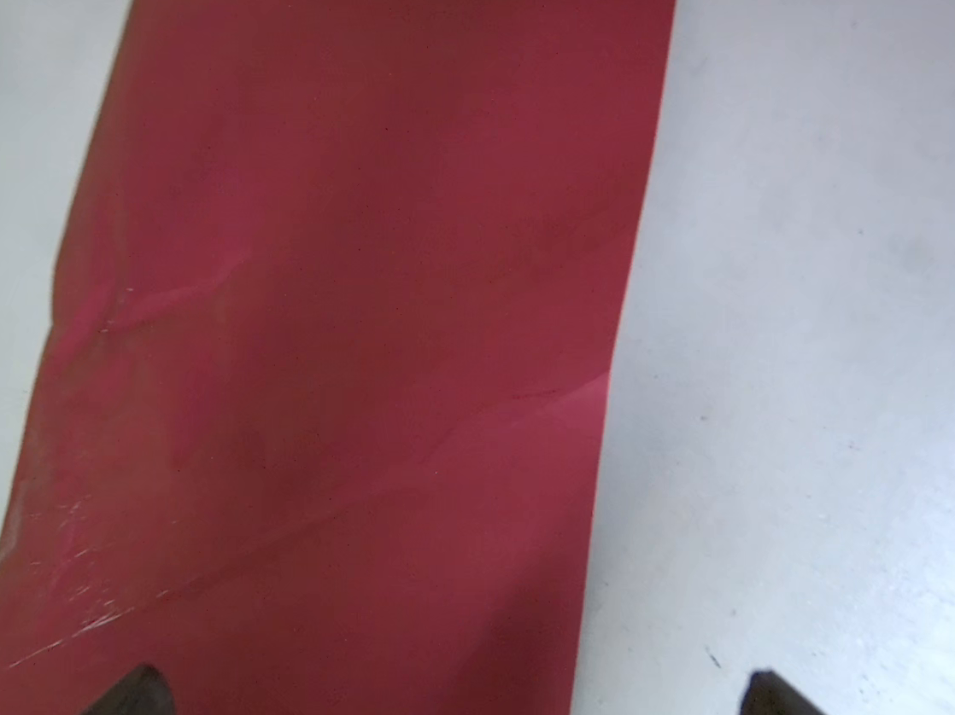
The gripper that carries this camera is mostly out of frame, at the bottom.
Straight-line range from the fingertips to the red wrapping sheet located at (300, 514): 14 centimeters.
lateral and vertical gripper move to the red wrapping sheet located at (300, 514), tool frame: Left 6 centimeters, down 5 centimeters.
